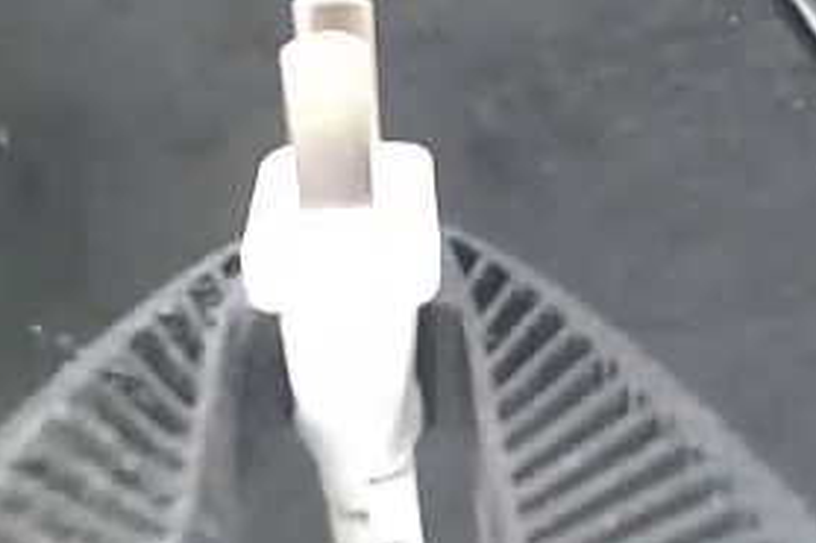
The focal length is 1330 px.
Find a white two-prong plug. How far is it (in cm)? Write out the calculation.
Location: (341, 236)
Edges: (250, 300), (430, 300)
Size in pixels = 430 - 250 = 180 px
Physical size ≈ 1.6 cm
Depth = focal length · physical size / size in pixels = 1330 · 1.6 / 180 = 11.8 cm
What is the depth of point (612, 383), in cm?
10.3
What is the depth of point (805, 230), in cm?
19.4
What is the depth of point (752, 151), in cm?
19.8
